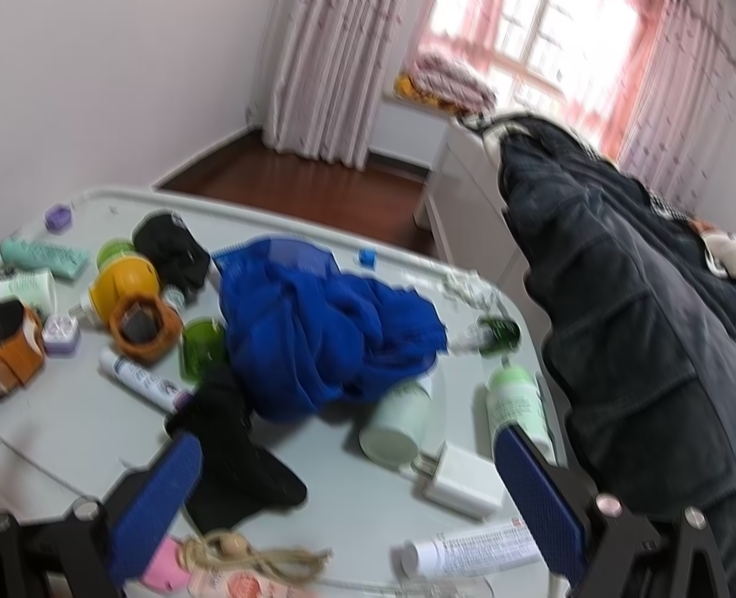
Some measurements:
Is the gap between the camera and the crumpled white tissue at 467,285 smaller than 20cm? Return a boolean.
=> False
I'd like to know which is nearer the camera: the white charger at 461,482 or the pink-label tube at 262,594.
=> pink-label tube
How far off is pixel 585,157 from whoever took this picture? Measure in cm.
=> 63.7
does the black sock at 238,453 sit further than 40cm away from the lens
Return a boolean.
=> False
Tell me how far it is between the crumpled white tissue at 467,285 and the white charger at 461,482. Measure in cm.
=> 26.0
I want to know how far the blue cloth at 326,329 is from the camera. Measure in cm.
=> 18.8
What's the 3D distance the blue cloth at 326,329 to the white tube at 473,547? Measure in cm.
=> 16.1
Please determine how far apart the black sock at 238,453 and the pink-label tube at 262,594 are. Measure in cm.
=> 8.1
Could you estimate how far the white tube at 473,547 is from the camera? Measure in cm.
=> 17.6
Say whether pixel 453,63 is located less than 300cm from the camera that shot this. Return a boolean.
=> True
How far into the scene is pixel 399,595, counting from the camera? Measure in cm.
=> 15.9
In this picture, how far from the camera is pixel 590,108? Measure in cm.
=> 214.2
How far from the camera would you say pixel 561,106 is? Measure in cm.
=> 222.0
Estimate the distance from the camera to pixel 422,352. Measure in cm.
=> 23.9
